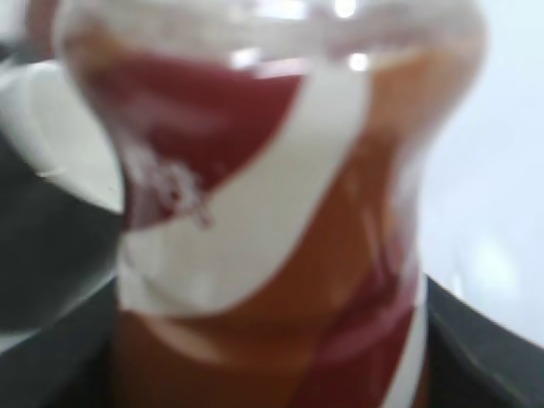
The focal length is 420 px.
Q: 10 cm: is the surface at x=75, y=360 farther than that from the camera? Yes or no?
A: no
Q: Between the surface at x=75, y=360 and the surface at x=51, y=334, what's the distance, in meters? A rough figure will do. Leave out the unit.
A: 0.01
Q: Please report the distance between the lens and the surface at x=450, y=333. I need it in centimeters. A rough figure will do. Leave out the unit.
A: 7
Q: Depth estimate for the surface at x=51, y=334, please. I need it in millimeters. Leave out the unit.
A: 74
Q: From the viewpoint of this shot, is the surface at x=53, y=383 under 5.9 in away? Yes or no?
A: yes
